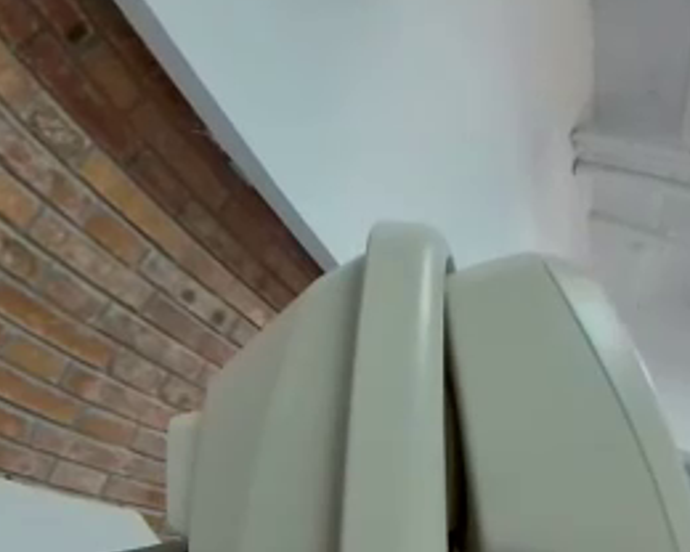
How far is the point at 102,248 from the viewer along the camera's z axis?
2.137ft

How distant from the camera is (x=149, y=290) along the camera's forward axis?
726mm

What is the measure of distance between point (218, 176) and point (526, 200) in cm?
119.0

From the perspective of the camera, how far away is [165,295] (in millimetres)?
752

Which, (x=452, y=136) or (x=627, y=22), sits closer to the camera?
(x=452, y=136)

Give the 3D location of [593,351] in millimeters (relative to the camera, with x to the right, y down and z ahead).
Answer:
(52, 15, 72)

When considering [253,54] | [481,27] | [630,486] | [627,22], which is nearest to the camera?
[630,486]

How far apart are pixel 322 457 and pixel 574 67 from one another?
1949mm

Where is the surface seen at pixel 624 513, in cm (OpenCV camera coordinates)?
(5.0, 4.4, 5.4)

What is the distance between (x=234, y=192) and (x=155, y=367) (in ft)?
1.195

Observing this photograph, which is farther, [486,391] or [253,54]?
[253,54]

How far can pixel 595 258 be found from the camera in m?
2.576

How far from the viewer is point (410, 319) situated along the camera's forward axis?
0.290 feet

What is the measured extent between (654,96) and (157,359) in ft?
7.266

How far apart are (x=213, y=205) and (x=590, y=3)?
69.75 inches

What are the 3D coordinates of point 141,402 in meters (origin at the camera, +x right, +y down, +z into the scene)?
(-0.402, 0.230, 0.752)

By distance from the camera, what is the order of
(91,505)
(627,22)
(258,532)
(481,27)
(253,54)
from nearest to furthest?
(258,532), (253,54), (91,505), (481,27), (627,22)

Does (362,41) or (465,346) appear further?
(362,41)

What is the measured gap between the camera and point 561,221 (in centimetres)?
188.3

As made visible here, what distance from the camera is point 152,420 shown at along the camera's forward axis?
772mm

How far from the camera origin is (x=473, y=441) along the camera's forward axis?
0.247ft

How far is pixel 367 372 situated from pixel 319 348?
1.4 cm

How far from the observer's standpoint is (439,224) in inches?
42.62
